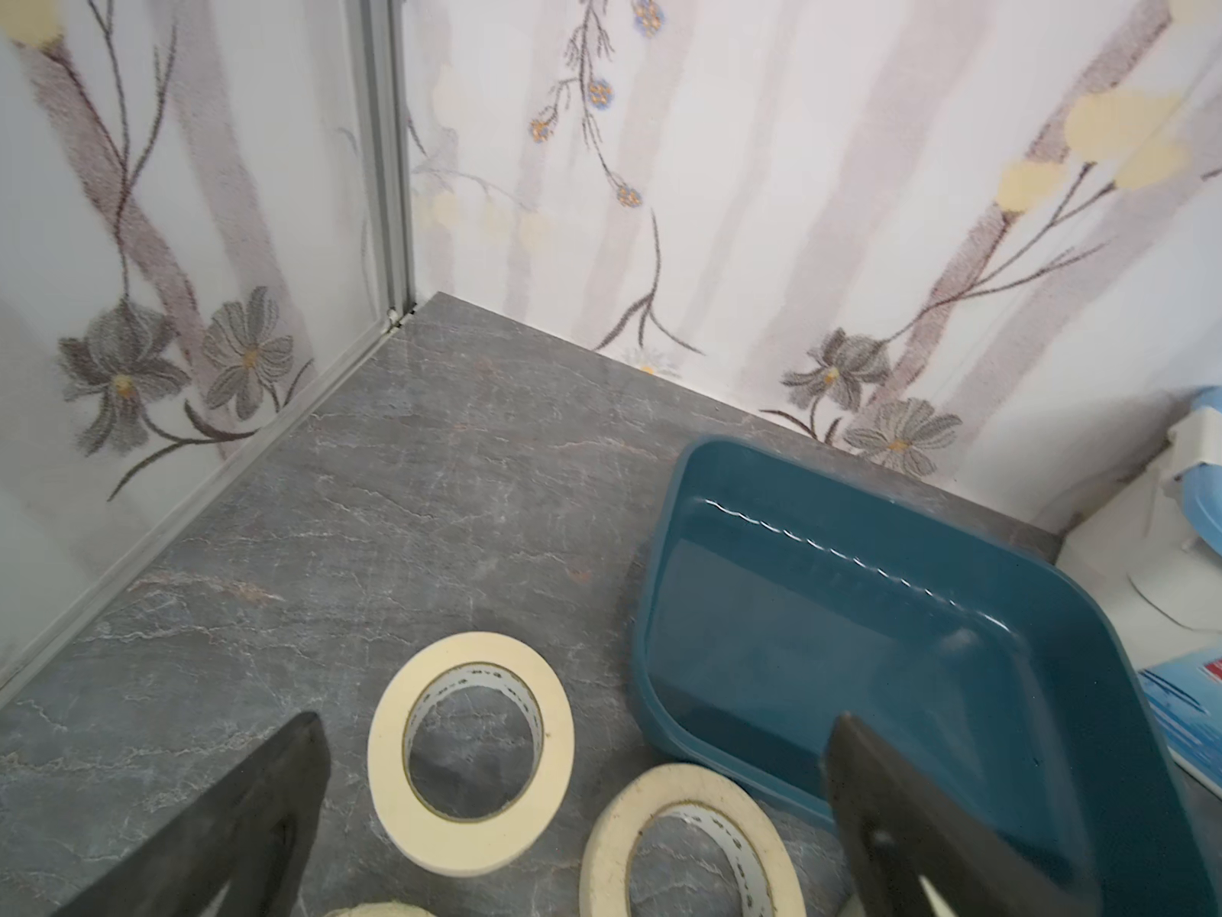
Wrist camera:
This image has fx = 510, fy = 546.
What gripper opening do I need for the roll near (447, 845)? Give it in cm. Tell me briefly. The estimated width of the roll near (447, 845) is 11.4 cm.
